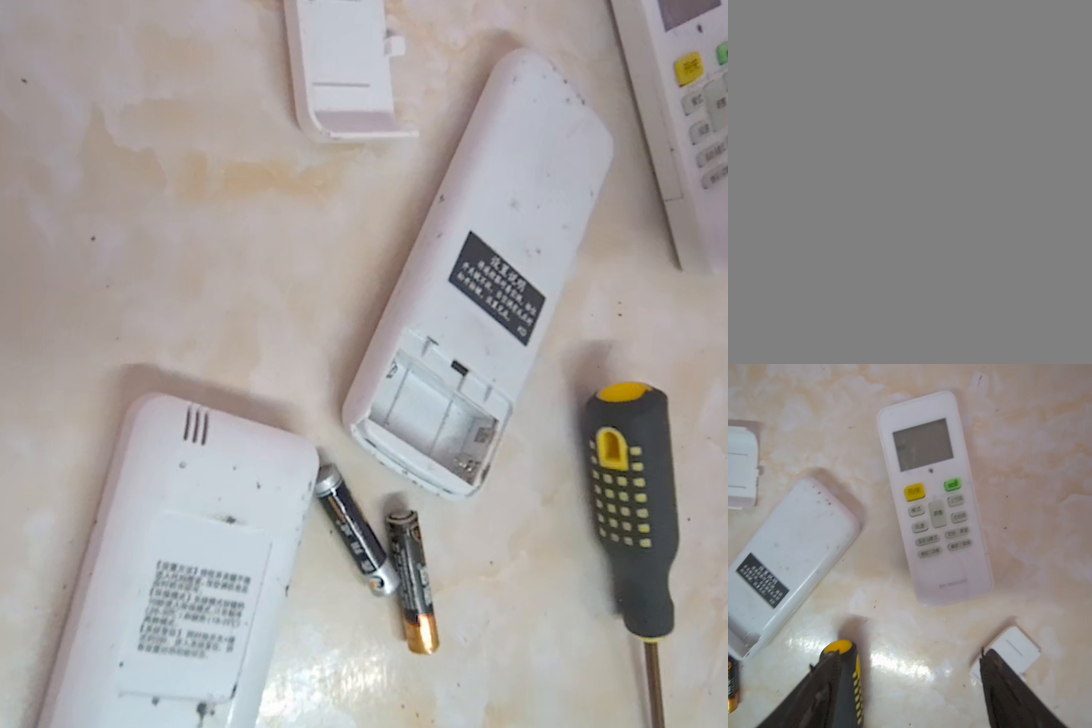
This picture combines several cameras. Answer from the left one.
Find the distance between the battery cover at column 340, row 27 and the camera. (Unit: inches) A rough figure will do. Approximately 8 in.
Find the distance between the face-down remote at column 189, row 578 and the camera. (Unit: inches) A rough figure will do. Approximately 7 in.
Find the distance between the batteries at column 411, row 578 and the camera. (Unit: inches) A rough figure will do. Approximately 9 in.
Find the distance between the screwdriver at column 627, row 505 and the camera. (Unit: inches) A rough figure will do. Approximately 10 in.
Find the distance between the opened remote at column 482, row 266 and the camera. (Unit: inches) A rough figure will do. Approximately 8 in.
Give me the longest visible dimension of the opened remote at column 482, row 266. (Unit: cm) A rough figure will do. Estimated 13 cm.
